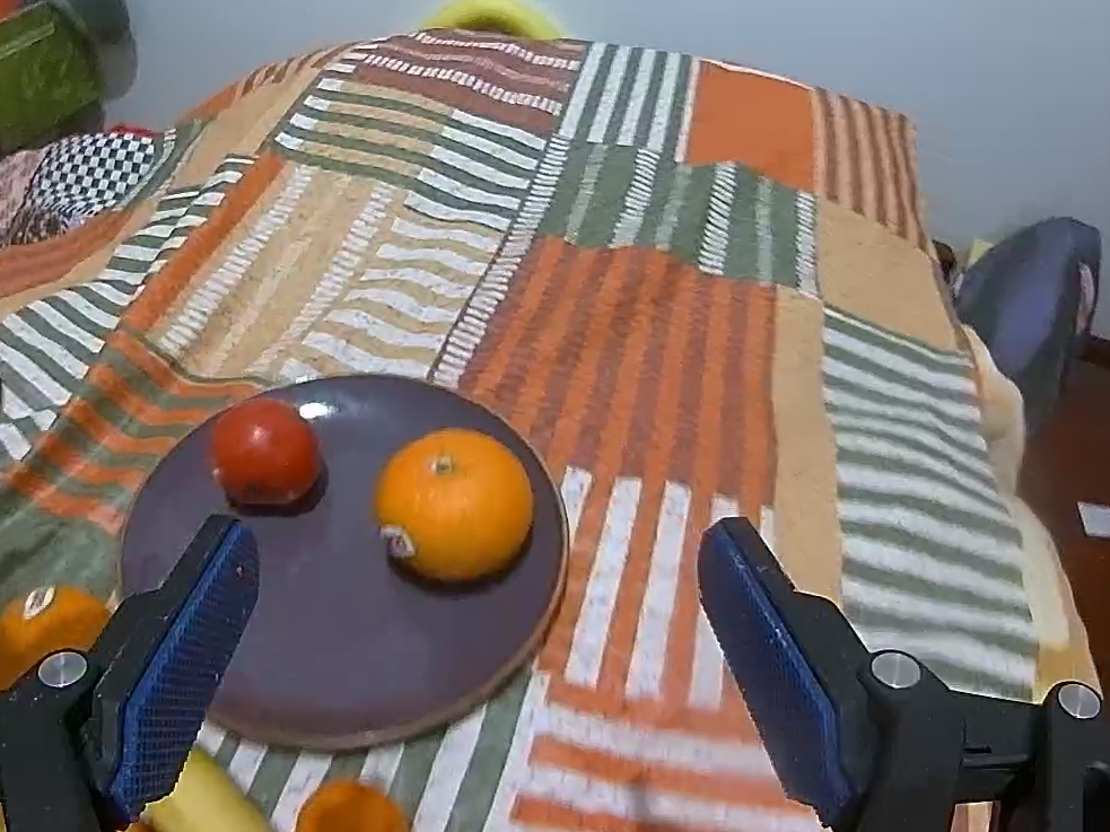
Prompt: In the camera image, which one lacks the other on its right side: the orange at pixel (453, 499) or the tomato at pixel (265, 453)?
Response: The orange

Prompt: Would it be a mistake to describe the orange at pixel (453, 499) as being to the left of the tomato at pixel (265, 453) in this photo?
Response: Yes

